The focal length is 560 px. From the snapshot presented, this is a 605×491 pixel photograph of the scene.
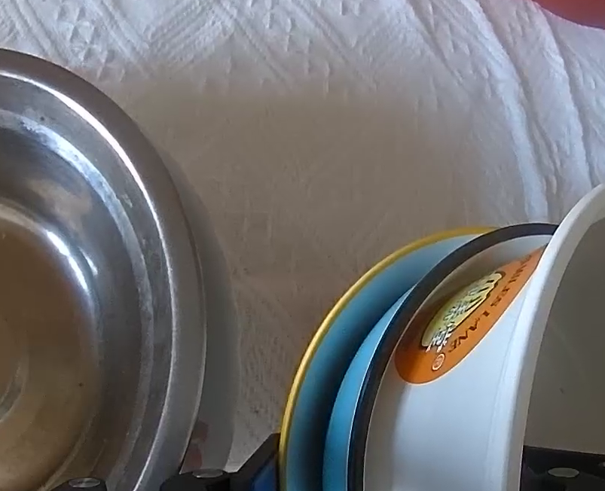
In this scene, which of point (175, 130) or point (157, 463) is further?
point (175, 130)

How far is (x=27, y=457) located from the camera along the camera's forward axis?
0.548 feet

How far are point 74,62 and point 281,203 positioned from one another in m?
0.11

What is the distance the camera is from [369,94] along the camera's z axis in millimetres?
263

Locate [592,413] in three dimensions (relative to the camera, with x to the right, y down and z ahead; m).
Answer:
(0.094, 0.054, 0.160)

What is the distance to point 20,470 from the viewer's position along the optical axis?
0.541ft

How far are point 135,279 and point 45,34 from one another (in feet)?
0.46

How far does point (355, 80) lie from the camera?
26.3 cm

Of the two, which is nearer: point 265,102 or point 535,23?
point 265,102

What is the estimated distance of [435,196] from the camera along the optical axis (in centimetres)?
25.2

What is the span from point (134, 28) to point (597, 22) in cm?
30.3

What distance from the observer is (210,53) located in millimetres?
246

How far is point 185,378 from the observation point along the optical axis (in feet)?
0.47

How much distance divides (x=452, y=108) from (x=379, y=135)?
0.05 meters

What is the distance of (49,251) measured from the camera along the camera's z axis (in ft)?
0.62

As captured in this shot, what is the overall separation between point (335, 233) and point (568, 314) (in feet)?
0.34

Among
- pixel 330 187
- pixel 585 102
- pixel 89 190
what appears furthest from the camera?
pixel 585 102

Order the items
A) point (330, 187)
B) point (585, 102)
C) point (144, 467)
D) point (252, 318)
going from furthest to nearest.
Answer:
point (585, 102) → point (330, 187) → point (252, 318) → point (144, 467)

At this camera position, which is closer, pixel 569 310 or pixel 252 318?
pixel 569 310

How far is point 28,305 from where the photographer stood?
0.18m

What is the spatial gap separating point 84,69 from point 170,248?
0.12 metres

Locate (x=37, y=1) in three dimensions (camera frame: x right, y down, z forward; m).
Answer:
(-0.130, -0.118, 0.231)

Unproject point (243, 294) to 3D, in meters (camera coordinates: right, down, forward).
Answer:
(-0.022, 0.018, 0.212)
